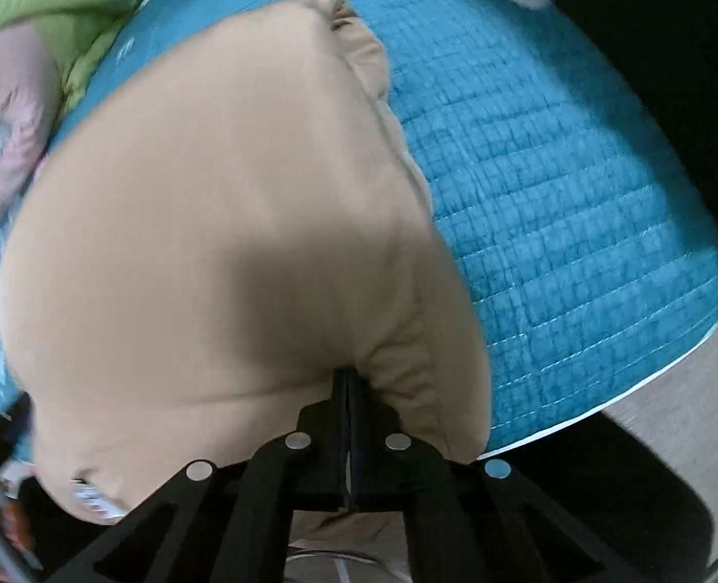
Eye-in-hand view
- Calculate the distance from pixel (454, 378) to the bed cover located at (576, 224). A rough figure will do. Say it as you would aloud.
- Nine centimetres
